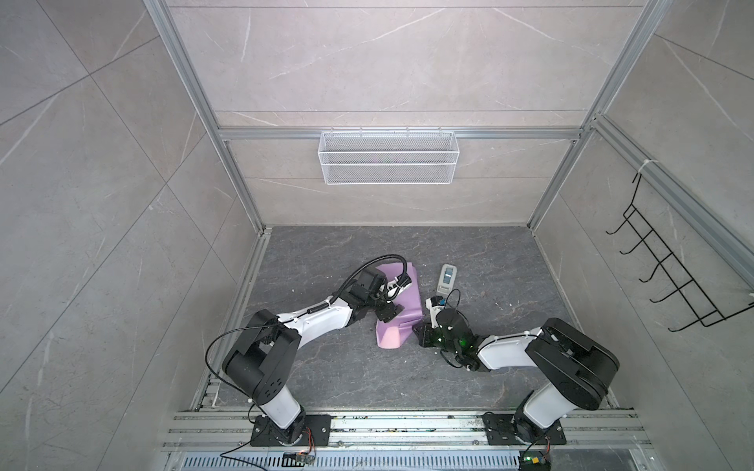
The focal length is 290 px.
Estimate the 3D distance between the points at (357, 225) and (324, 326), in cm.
71.1
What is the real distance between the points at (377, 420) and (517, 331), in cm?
51.5
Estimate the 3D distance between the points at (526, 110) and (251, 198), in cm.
103.2
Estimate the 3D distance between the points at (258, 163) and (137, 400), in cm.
76.7
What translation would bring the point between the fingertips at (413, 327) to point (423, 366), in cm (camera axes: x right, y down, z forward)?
2.4, 10.2, -5.6
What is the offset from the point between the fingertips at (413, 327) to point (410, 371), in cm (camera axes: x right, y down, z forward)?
-1.6, 11.5, -6.7
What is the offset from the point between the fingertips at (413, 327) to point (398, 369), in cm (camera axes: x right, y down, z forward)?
-5.2, 10.9, -6.1
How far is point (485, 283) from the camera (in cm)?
104.6
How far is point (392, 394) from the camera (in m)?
0.809
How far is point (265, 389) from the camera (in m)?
0.450
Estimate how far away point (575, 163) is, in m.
1.005
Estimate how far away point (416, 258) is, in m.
1.121
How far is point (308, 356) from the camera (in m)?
0.880
